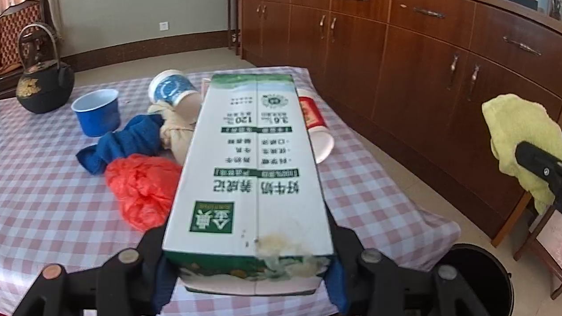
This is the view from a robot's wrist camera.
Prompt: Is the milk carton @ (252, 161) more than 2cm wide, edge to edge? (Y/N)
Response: Y.

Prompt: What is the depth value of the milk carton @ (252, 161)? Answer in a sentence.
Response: The depth of the milk carton @ (252, 161) is 10.6cm.

